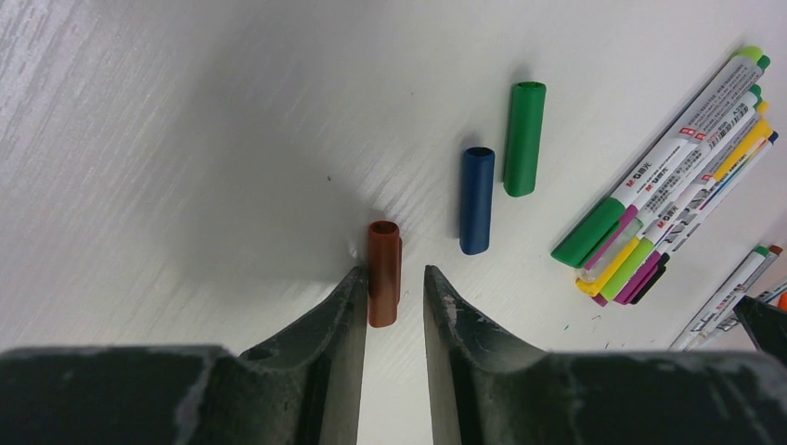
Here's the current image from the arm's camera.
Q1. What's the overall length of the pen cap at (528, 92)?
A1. 4.3 centimeters, roughly.

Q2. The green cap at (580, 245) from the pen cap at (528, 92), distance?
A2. 9.6 centimeters or so.

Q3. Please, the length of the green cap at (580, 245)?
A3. 4.0 centimeters end to end.

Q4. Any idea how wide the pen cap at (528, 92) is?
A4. I'd estimate 1.2 centimeters.

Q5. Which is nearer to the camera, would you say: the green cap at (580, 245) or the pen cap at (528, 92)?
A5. The pen cap, it seems.

